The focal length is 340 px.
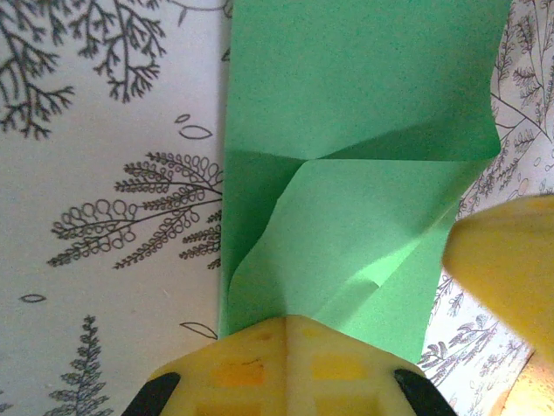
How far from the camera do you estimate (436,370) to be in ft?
0.551

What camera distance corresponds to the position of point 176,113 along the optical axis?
61mm

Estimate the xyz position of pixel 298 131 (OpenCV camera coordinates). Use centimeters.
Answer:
(0.5, -1.7, 7.5)

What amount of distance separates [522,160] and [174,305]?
0.516ft

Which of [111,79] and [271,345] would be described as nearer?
[111,79]

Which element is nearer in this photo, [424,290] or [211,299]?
[211,299]

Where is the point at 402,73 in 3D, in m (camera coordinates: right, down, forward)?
(0.033, -0.035, 0.088)

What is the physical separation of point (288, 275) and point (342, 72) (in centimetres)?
5.1

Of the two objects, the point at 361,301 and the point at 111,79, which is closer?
the point at 111,79

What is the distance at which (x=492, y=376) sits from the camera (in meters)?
0.229

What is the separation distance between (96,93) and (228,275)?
0.045 metres

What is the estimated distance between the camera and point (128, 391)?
0.073 m

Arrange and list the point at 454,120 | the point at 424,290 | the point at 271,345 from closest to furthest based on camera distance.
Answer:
the point at 271,345 → the point at 454,120 → the point at 424,290

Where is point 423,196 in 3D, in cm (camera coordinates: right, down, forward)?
(4.7, -0.4, 10.8)

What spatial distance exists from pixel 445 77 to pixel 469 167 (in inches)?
1.33

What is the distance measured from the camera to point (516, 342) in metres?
0.237

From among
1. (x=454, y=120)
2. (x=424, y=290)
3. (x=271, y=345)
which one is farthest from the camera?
(x=424, y=290)

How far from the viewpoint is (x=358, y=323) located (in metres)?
0.115

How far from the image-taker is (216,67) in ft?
0.204

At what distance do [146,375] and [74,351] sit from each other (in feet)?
0.056

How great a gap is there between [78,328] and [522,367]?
333mm

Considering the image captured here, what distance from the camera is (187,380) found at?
61mm

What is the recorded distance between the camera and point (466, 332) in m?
0.175
